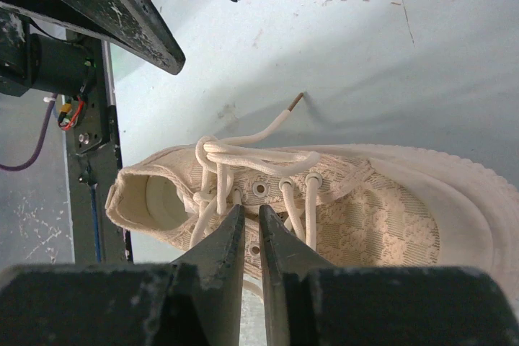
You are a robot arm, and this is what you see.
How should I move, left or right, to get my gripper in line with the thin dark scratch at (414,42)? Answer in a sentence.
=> With respect to the fingers, the thin dark scratch at (414,42) is located on the right.
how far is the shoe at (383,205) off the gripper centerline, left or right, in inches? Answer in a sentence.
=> Centering the tool tip on the shoe at (383,205) calls for a sideways translation of 3 in right.
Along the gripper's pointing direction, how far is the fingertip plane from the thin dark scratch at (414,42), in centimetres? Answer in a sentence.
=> The forward distance from the fingertips along the approach axis to the thin dark scratch at (414,42) is 10 cm.
